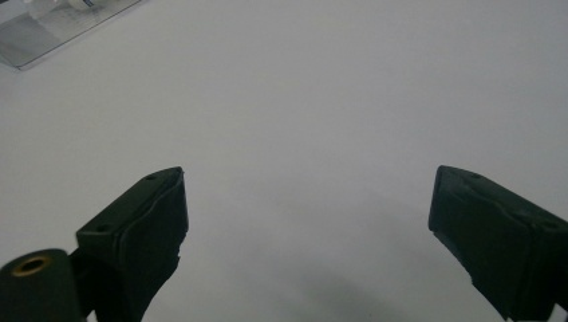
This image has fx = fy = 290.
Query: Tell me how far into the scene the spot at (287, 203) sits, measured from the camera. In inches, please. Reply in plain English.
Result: The camera sees the spot at (287, 203) at a depth of 6.3 inches.
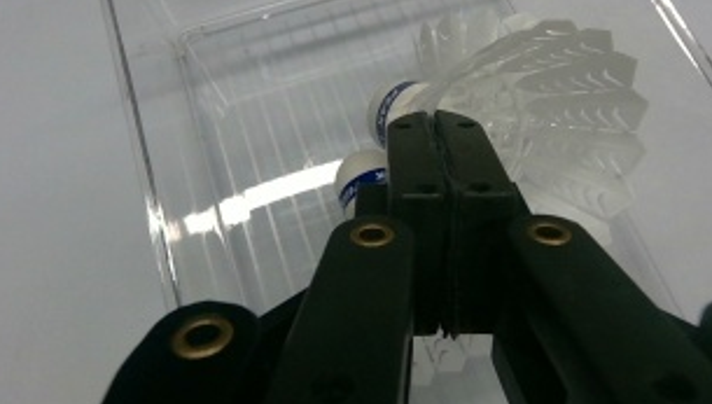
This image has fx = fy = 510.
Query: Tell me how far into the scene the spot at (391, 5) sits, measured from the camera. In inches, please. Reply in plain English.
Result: The camera sees the spot at (391, 5) at a depth of 9.3 inches.
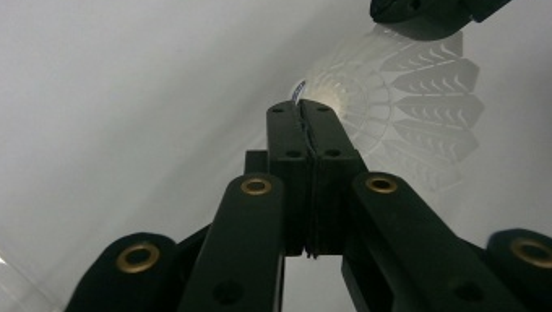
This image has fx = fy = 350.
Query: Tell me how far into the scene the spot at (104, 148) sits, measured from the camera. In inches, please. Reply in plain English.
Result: The camera sees the spot at (104, 148) at a depth of 7.0 inches.
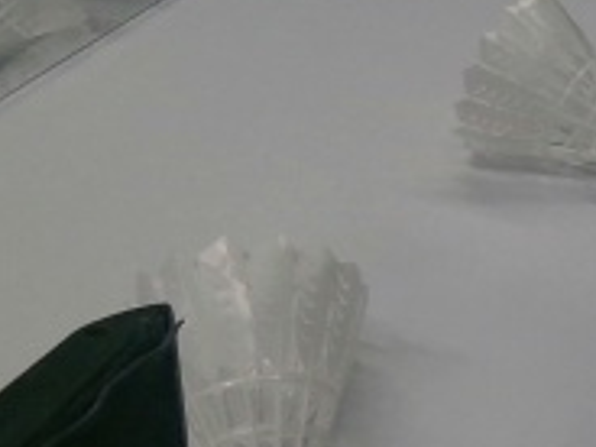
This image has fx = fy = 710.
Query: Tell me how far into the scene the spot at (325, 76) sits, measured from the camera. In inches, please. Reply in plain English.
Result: The camera sees the spot at (325, 76) at a depth of 14.1 inches.
